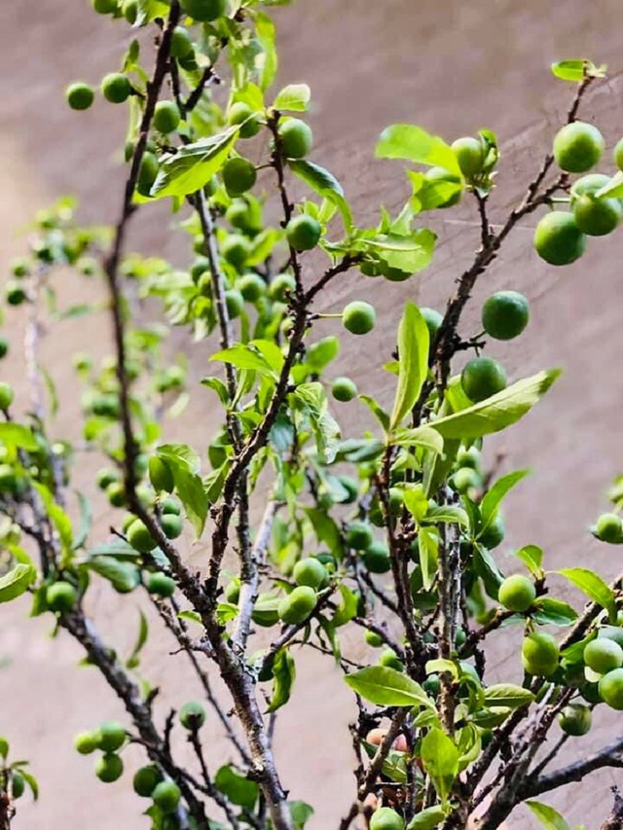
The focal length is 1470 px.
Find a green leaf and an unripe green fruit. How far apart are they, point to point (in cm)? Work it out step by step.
Green leaf: at (496, 409), depth ≈ 35.7 cm
Unripe green fruit: at (559, 238), depth ≈ 38.2 cm
Offset in the image plane ≈ 4.8 cm
Depth offset = 38.2 − 35.7 = 2.5 cm
Distance = √(offset in the image plane² + depth offset²) = √(4.8² + 2.5²) = 5.4 cm
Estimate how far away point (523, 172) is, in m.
0.486
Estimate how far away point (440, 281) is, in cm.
50.8
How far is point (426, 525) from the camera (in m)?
0.403
